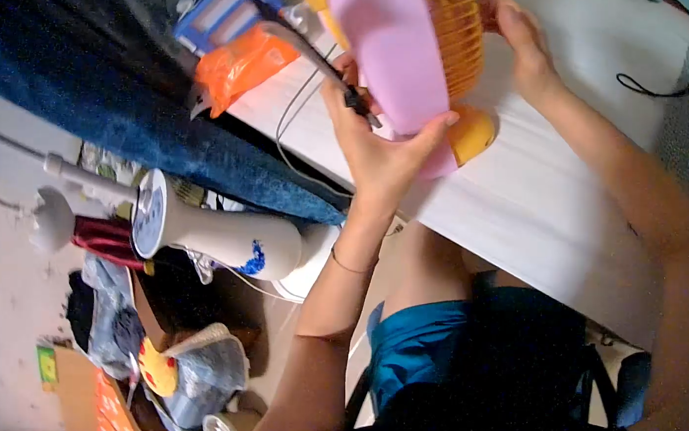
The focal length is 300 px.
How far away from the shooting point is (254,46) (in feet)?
1.752

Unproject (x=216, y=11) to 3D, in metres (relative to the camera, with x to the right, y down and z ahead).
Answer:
(-0.323, -0.460, 0.538)

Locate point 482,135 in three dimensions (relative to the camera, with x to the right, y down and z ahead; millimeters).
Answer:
(160, -95, 319)

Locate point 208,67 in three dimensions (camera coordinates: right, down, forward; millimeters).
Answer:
(-315, -318, 565)

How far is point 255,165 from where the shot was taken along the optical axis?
0.830 m

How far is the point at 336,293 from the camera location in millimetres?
328

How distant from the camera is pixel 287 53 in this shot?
532 mm

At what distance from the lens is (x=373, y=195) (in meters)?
0.262

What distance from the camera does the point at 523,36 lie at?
0.162 metres

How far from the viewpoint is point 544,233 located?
10.34 inches

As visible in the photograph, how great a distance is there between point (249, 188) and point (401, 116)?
2.421ft

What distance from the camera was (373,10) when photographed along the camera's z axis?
132 mm

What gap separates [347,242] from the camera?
299 millimetres
